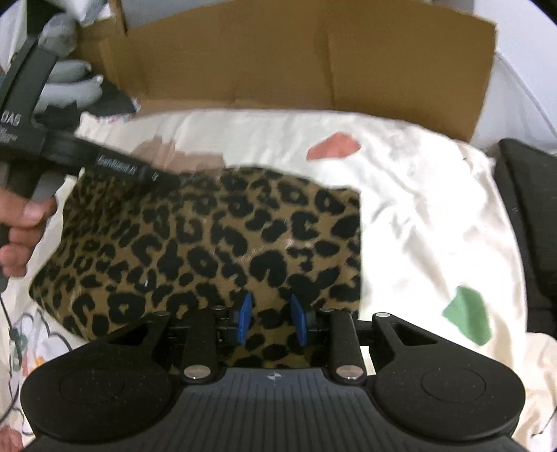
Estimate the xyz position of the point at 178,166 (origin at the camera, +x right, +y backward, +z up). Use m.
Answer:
(-0.129, -0.315, 0.093)

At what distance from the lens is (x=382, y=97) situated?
326mm

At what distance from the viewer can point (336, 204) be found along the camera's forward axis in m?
0.212

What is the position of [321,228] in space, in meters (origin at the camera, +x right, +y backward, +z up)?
(0.033, -0.199, 0.007)

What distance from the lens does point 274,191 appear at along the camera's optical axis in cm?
21.5

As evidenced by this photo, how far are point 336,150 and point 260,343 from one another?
25.6 centimetres

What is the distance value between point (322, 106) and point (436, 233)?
0.936ft

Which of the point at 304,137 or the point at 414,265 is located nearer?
the point at 414,265

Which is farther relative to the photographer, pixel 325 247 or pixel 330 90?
pixel 330 90

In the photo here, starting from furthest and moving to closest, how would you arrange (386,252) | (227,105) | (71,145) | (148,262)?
(227,105) → (386,252) → (148,262) → (71,145)

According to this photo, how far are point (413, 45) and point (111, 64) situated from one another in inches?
27.68

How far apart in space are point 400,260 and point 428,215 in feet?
0.232

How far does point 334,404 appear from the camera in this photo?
0.155 ft

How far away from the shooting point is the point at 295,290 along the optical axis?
0.550 ft

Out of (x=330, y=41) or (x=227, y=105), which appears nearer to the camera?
(x=330, y=41)

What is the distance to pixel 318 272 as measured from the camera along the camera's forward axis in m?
0.175

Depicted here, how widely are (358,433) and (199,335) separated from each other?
0.055m

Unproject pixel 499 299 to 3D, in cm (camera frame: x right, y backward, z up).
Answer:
(18.9, -15.9, -5.3)

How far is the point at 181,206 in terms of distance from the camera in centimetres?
20.9

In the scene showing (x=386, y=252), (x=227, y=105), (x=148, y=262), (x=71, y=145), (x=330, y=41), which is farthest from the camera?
(x=227, y=105)

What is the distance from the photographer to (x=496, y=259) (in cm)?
18.3

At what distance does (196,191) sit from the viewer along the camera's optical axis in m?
0.219

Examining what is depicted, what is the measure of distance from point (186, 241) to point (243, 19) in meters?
0.395
